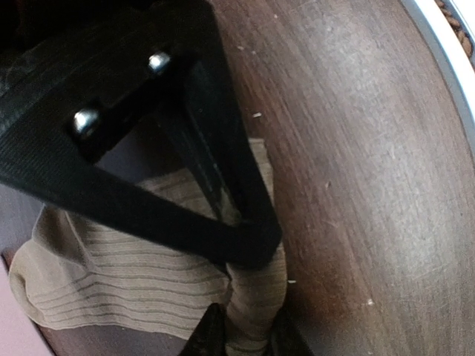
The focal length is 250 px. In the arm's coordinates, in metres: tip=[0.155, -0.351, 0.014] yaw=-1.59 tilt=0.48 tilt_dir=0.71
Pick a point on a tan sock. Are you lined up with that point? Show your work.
Tan sock: pixel (83, 274)
Spot straight below the gripper: (246, 314)
Gap right in the picture ≈ -0.110 m
Gap up in the picture ≈ -0.007 m (measured in the arm's xy plane; from this camera angle, the point appears above the landing spot)
Picture right, in the arm's axes = (cos(yaw), sin(yaw)) = (cos(-1.59), sin(-1.59)) = (-0.019, -1.000)
Picture up, in the arm's axes = (-sin(yaw), cos(yaw)) = (1.000, -0.019)
Move = gap right × picture right + gap up × picture up = -0.110 × (-0.019, -1.000) + (-0.007) × (1.000, -0.019) = (-0.005, 0.110) m
Target = tip + move = (0.155, -0.351) + (-0.005, 0.110) = (0.150, -0.241) m
Distance to move = √((-0.005)² + 0.110²) = 0.110 m
Lined up (within 0.02 m)? 0.110 ≥ 0.02, so no
